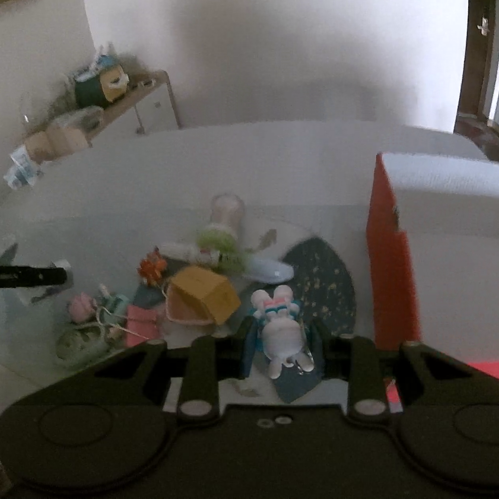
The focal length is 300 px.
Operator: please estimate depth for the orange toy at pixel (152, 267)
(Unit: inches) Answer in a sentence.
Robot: It's about 12.9 inches away.
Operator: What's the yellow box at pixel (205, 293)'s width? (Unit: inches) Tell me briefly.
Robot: Probably around 2.2 inches.
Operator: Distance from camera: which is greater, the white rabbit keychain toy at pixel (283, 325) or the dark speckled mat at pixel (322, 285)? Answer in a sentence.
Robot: The dark speckled mat is further away.
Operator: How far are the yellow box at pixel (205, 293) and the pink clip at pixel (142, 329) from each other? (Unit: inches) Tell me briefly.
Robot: Roughly 3.6 inches in a straight line.
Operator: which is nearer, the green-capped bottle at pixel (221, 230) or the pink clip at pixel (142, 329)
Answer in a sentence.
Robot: The pink clip is closest.
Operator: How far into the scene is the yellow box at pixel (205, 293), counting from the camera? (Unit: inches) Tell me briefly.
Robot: Maybe 9.6 inches.
